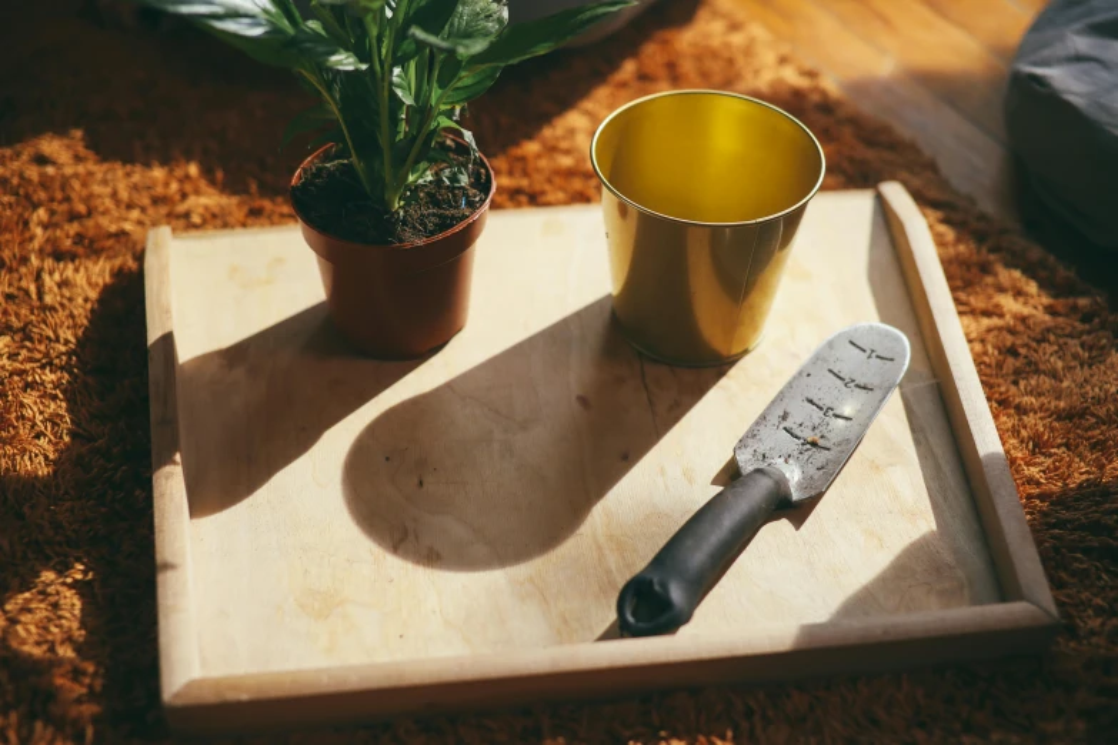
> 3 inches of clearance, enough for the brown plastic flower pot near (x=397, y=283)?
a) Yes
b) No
b)
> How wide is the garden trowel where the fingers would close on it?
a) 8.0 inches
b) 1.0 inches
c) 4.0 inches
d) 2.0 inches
d)
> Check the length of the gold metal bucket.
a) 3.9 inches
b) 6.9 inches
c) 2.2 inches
b)
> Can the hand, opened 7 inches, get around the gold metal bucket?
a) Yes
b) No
a)
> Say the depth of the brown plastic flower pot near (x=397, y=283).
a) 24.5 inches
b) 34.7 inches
b)
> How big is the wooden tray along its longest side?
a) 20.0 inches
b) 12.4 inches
a)
